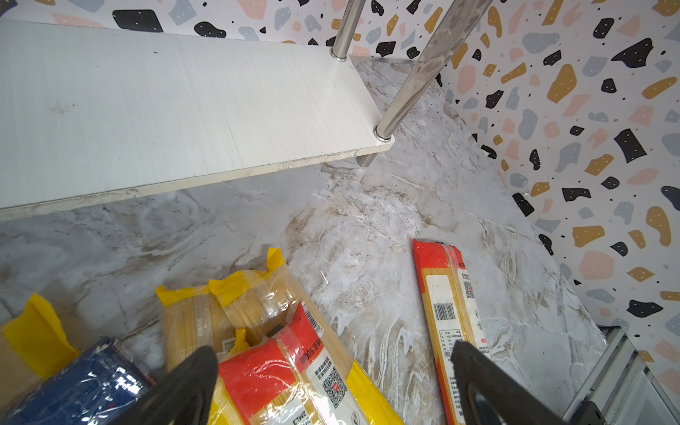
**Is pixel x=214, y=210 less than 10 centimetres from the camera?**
No.

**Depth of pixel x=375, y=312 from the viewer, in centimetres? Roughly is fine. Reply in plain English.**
The depth of pixel x=375, y=312 is 32 centimetres.

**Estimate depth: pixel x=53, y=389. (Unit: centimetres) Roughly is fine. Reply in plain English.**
From the lens, pixel x=53, y=389 is about 17 centimetres away.

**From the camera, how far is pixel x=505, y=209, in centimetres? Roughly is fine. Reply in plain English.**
Looking through the camera, pixel x=505, y=209 is about 51 centimetres away.

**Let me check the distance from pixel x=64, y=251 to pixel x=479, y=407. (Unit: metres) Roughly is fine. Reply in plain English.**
Measured in 3D, the distance from pixel x=64, y=251 to pixel x=479, y=407 is 0.35 metres.

